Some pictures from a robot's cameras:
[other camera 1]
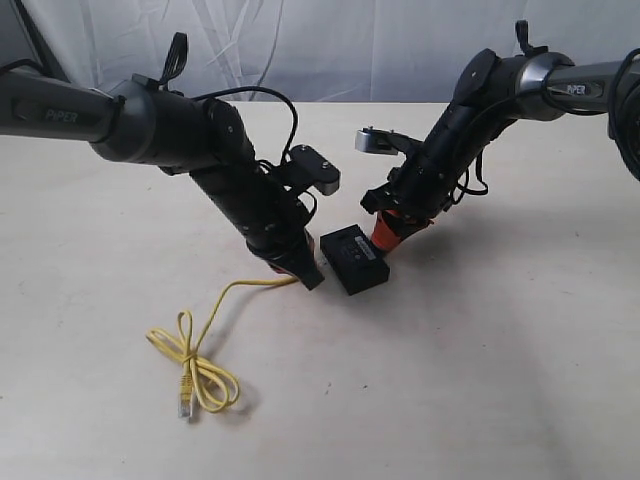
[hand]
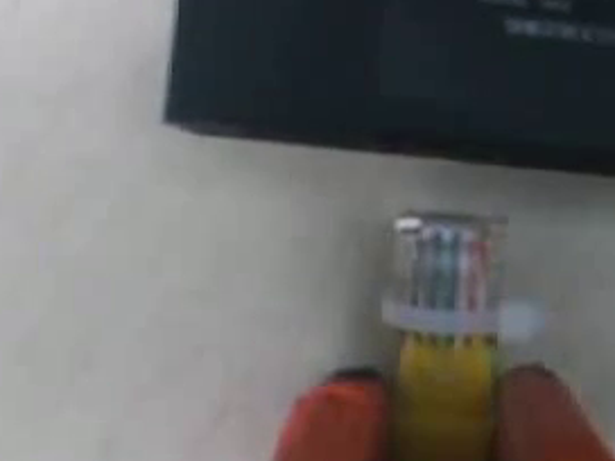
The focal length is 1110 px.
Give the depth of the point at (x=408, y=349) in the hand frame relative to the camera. 11.5 centimetres
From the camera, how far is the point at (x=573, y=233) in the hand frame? 13.2 centimetres
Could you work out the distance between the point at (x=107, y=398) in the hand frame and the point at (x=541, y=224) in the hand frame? 5.4 centimetres
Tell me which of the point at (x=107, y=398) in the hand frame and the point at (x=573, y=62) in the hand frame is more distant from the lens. the point at (x=107, y=398) in the hand frame
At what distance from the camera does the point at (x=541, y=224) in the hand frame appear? 13.1 centimetres
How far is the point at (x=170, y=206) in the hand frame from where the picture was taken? 13.1 centimetres
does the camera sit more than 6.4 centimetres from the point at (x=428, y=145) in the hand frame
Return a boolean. true
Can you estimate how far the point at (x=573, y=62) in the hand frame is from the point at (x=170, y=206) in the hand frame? 5.0 centimetres
